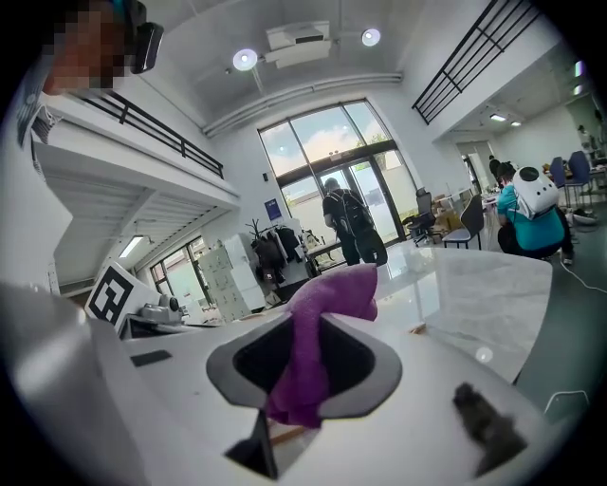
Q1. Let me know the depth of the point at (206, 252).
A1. I'd estimate 296.7 centimeters.

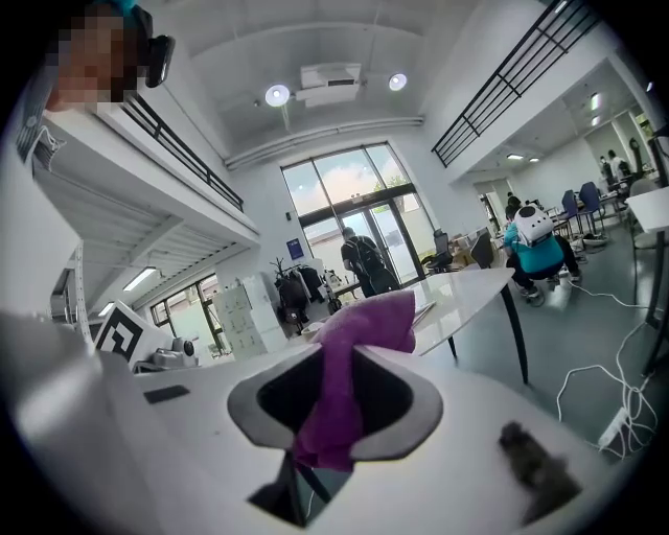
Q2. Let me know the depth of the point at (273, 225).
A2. I'd estimate 359.5 centimeters.

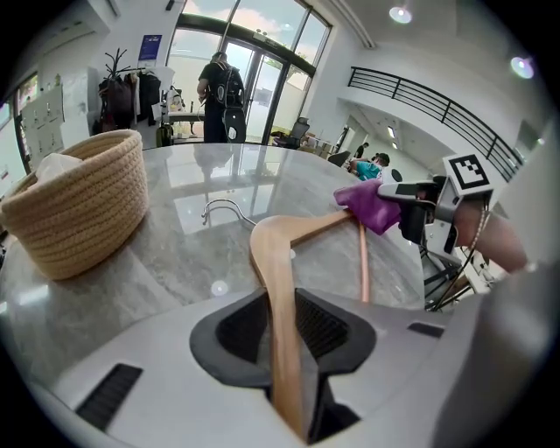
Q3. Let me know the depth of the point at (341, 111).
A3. I'd estimate 358.3 centimeters.

